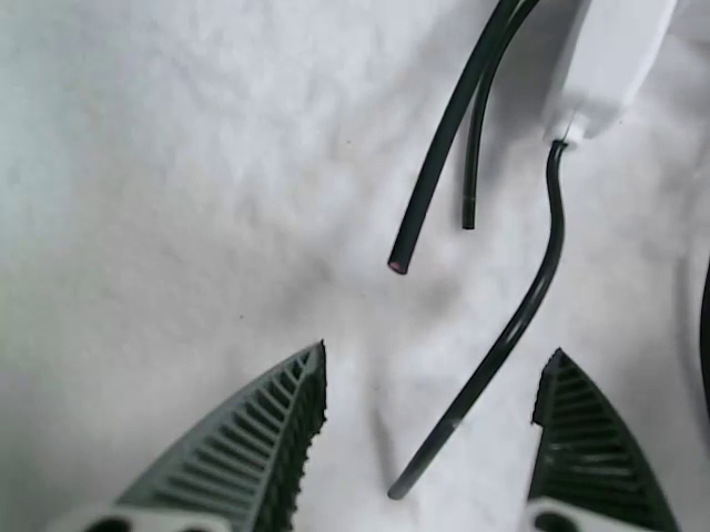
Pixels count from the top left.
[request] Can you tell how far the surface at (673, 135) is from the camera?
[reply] 14.6 cm.
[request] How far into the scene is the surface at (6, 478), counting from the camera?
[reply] 16.7 cm.
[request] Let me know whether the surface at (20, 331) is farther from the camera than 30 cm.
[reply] No.
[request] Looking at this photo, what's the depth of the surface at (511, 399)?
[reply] 15.3 cm.
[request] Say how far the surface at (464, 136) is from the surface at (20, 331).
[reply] 15.6 cm.
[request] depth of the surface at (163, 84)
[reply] 15.9 cm.
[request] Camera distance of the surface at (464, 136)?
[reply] 15.1 cm.
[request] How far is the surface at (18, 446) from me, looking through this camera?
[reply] 16.7 cm.
